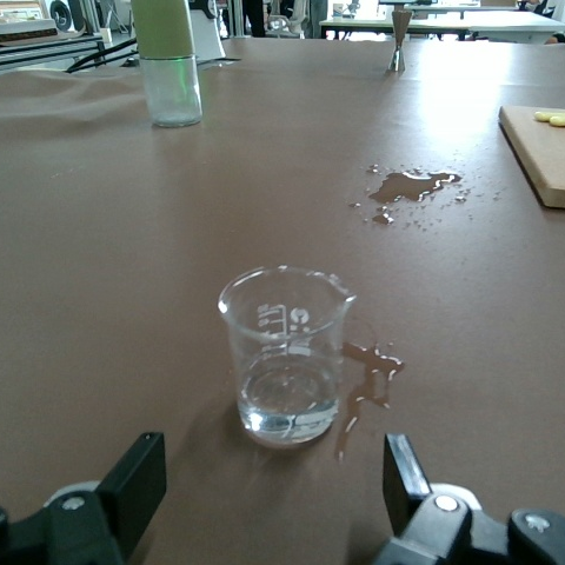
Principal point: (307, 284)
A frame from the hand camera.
[request] Output the position of the spill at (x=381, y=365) relative to the camera: x, y, z in inches, axes x right, y down, z forward.
[reply] 1.4, 1.6, 8.9
[request] Assuming camera axes x right, y down, z forward, what's the position vector of the cup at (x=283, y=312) with respect to the gripper fingertips, in inches?
[reply] -0.1, -1.8, 2.5
